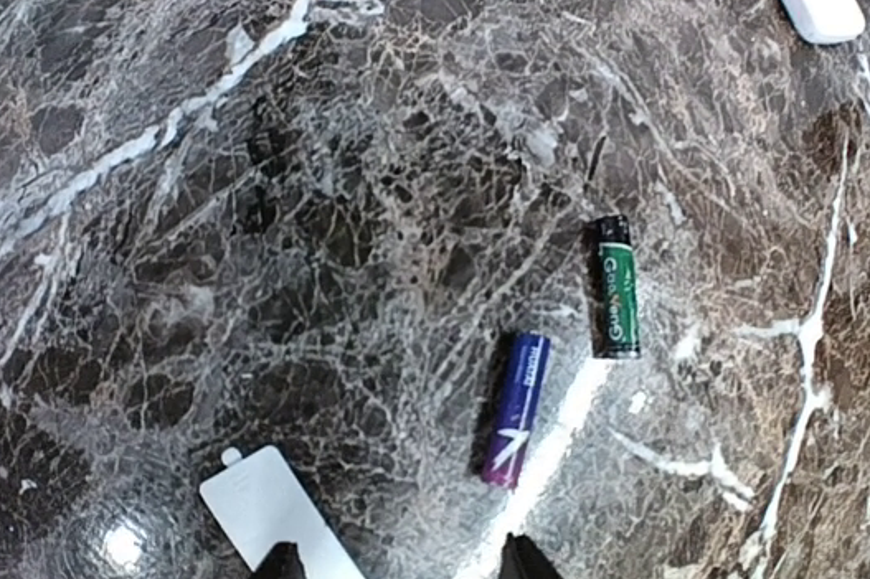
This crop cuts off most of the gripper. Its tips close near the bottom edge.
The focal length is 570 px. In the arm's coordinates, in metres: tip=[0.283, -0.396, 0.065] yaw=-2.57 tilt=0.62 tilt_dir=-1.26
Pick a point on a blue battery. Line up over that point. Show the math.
Blue battery: at (530, 352)
Going straight down, the gripper lands at: (368, 501)
Offset right in the image: about 0.042 m
Offset up in the image: about 0.040 m
Image right, in the arm's axes = (cos(yaw), sin(yaw)) = (cos(-2.57), sin(-2.57)) = (-0.841, -0.541)
Image up, in the arm's axes = (-sin(yaw), cos(yaw)) = (0.541, -0.841)
Move = offset right * image right + offset up * image up = 0.042 * (-0.841, -0.541) + 0.040 * (0.541, -0.841) = (-0.014, -0.056) m
Goal = tip + move = (0.283, -0.396) + (-0.014, -0.056) = (0.269, -0.452) m
Length of the move = sqrt((-0.014)^2 + (-0.056)^2) = 0.058 m
Lined up before the move (within 0.02 m)? 0.058 >= 0.02, so no
